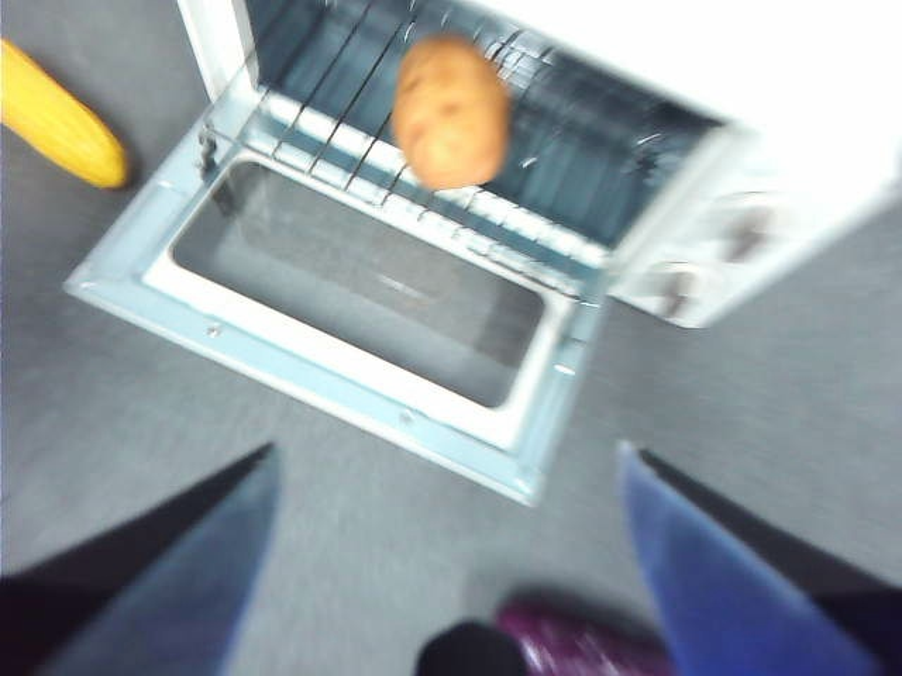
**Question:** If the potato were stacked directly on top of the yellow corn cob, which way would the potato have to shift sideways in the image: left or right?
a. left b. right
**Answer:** a

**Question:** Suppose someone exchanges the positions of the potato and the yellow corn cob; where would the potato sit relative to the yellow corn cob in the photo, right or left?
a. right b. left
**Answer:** b

